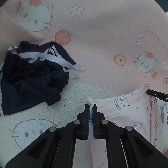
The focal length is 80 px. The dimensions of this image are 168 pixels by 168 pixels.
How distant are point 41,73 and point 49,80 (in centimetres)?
3.4

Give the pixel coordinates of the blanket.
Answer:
(104, 39)

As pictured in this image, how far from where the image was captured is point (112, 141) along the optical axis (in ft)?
0.163

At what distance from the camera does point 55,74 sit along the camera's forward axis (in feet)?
0.621

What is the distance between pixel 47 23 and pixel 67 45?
11.7cm

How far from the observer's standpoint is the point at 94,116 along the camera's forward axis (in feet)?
0.297

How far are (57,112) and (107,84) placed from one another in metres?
0.181

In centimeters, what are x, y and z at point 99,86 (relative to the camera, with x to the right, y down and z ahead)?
(5.0, 0.9, 24.7)

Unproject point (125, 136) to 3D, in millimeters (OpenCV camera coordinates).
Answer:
(39, 51, 58)

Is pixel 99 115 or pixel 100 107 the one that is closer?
pixel 99 115

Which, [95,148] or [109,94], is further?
[109,94]

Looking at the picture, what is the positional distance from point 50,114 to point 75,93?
8.7 cm

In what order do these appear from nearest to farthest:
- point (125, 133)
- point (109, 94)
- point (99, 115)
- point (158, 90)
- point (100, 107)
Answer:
point (125, 133) < point (99, 115) < point (100, 107) < point (109, 94) < point (158, 90)

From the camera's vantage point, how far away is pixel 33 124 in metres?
0.145

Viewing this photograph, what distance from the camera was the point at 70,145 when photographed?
4.8cm

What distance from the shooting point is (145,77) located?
0.354 metres

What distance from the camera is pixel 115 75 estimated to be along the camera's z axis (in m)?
0.290

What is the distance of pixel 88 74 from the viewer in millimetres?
258
